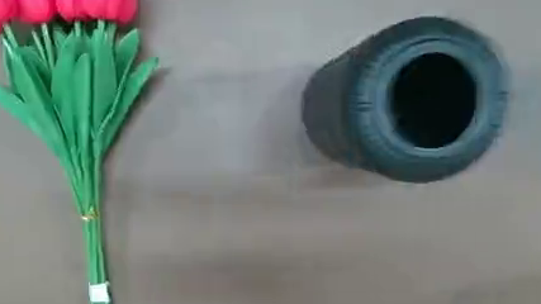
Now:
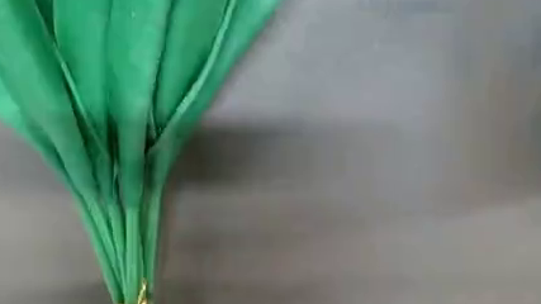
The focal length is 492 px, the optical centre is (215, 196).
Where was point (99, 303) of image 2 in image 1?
[76, 221]
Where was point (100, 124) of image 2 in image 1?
[71, 132]
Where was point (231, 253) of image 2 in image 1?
[139, 197]
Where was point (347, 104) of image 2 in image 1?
[191, 124]
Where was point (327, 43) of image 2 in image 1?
[180, 97]
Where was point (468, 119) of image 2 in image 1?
[250, 131]
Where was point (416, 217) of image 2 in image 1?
[229, 179]
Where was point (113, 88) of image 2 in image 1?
[75, 117]
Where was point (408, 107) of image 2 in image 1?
[220, 126]
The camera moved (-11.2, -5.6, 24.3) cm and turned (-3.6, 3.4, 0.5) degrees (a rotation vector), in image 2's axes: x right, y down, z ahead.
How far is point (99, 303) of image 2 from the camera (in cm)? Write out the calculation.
In image 1: (76, 221)
Lens distortion: small
With the camera's turn undone = (76, 221) rotated by (3.6, -3.4, -0.5) degrees = (44, 192)
Parallax in y = 192 - 303 = -111 px
Pixels from centre = 192 - 196 = -4 px
Depth = (focal length · move down - pixels from centre · move ahead) / parallax = (492 · (-5.6) - (-4) · 24.3) / (-111) = (-2755.2 - (-97.2)) / (-111) = -2658 / (-111) = 23.9 cm
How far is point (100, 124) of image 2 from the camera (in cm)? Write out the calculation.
In image 1: (71, 132)
Lens distortion: small
With the camera's turn undone = (71, 132) rotated by (3.6, -3.4, -0.5) degrees = (36, 100)
Parallax in x = 36 - 100 = -64 px
Pixels from centre = 36 - 215 = -179 px
Depth = (focal length · move right - pixels from centre · move ahead) / parallax = (492 · (-11.2) - (-179) · 24.3) / (-64) = (-5510.4 - (-4349.7)) / (-64) = -1160.7 / (-64) = 18.1 cm
